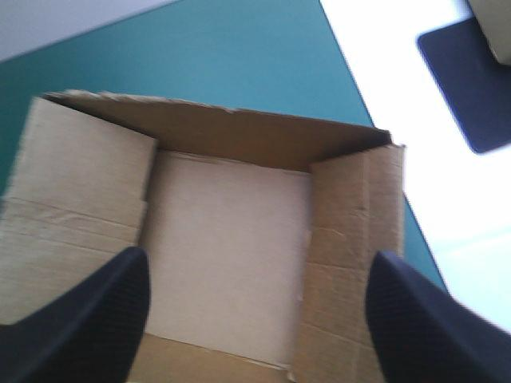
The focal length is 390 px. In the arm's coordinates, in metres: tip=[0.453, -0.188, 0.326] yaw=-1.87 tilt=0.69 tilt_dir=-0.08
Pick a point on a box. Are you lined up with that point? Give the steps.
Box: pixel (261, 213)
Where the gripper would land if lowered straight down: (301, 290)
Error right in the image: about -0.036 m
Error up in the image: about 0.068 m
Image right, in the arm's axes = (cos(yaw), sin(yaw)) = (cos(-1.87), sin(-1.87)) = (-0.295, -0.956)
Image up, in the arm's axes = (-sin(yaw), cos(yaw)) = (0.956, -0.295)
Move = error right * image right + error up * image up = -0.036 * (-0.295, -0.956) + 0.068 * (0.956, -0.295) = (0.076, 0.014) m
Target = tip + move = (0.453, -0.188) + (0.076, 0.014) = (0.529, -0.174) m
Length of the move = sqrt(0.076^2 + 0.014^2) = 0.077 m
Lined up (within 0.02 m)? 0.077 >= 0.02, so no
